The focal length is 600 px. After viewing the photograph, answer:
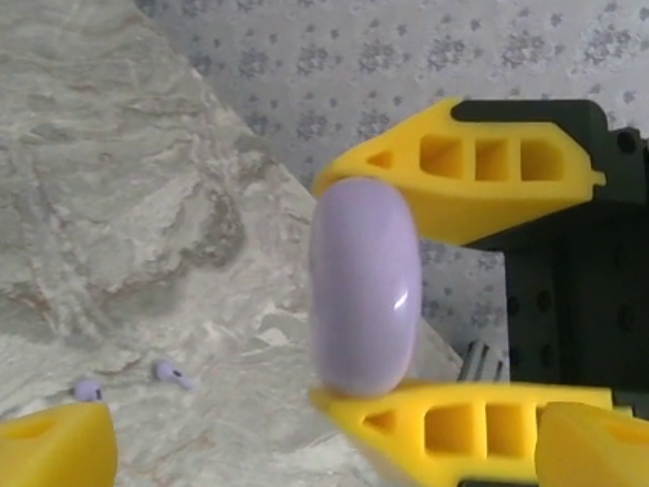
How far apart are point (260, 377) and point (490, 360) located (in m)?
0.40

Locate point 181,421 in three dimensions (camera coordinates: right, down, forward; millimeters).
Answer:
(-109, 135, 463)

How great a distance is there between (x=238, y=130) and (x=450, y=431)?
0.65m

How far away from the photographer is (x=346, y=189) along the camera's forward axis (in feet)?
0.42

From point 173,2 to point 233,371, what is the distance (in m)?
0.55

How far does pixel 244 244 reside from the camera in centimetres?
62.7

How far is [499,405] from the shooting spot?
0.13 metres

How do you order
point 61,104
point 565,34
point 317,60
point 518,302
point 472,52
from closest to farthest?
point 518,302 → point 61,104 → point 565,34 → point 472,52 → point 317,60

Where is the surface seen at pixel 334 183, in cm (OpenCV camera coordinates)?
(0.2, -1.4, 14.3)

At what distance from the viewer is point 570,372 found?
17.6cm

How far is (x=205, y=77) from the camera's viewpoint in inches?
32.98

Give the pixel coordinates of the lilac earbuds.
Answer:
[175,374]

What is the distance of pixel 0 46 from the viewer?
0.56m

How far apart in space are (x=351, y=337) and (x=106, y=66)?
0.62 m

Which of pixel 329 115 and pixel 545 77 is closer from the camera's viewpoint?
pixel 545 77

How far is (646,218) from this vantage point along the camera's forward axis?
153 mm

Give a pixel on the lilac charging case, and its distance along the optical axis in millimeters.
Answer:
(363, 287), 119 millimeters

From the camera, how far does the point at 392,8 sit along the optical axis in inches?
27.75

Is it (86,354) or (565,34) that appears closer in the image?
(86,354)
